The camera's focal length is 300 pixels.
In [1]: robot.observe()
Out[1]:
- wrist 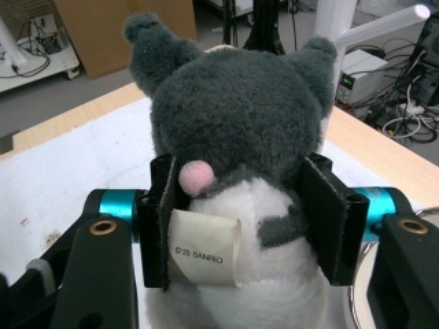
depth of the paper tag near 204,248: 7 cm.
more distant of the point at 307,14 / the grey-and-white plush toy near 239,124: The point at 307,14.
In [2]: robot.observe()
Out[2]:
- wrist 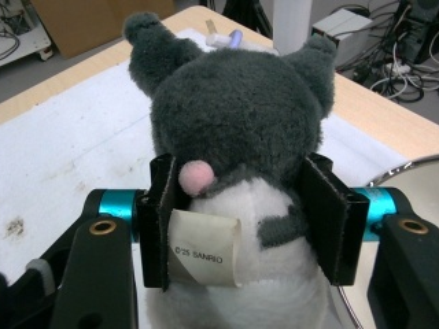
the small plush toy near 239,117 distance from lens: 8 cm.
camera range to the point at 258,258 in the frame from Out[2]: 8 cm.
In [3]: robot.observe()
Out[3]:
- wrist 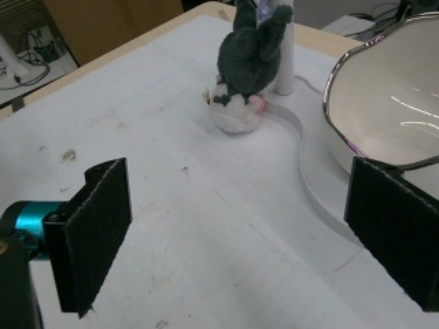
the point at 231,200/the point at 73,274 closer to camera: The point at 73,274.
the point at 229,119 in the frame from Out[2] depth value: 8 cm.
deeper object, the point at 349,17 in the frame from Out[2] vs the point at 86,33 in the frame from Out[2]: The point at 86,33 in the frame from Out[2].
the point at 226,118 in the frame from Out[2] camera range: 8 cm.
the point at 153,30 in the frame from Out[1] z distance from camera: 10 cm.
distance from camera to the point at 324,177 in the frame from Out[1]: 8 cm.
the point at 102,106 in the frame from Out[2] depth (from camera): 39 cm.
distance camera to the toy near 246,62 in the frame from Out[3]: 27 cm.
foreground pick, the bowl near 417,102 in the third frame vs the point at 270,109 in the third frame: The bowl near 417,102 in the third frame.
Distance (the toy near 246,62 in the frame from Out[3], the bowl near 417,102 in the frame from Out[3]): 14 cm.
